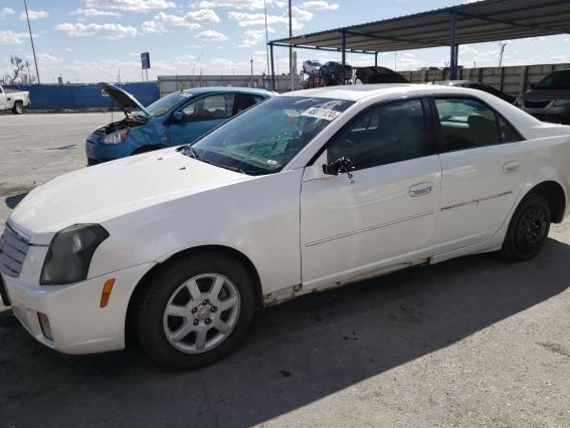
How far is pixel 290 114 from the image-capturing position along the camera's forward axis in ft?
12.0

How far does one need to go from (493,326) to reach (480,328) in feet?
0.33

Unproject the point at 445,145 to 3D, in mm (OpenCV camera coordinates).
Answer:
(1207, -517, 3617)

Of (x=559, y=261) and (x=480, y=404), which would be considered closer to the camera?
(x=480, y=404)

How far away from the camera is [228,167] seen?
326 cm

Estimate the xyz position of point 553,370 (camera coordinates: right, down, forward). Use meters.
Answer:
(1.56, 0.91, 2.77)

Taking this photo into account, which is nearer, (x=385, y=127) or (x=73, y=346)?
(x=73, y=346)

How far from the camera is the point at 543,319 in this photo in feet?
11.0

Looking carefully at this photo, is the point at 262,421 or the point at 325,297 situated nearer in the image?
the point at 262,421

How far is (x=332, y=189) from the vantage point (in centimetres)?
308

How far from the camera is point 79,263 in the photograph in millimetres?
2505

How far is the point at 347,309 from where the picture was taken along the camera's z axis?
3583 mm

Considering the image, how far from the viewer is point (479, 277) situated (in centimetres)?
406

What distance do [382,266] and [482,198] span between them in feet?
3.43

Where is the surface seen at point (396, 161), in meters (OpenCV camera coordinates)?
(0.78, -0.37, 3.38)

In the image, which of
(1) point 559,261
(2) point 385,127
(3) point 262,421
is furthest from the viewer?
(1) point 559,261

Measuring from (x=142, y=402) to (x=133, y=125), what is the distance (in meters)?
5.46

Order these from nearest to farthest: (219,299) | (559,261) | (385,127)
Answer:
1. (219,299)
2. (385,127)
3. (559,261)

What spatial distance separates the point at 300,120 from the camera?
11.5 ft

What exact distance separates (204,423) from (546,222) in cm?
348

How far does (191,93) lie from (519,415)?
6.50 metres

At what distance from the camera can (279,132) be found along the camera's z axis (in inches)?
139

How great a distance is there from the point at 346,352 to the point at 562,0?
13480 millimetres
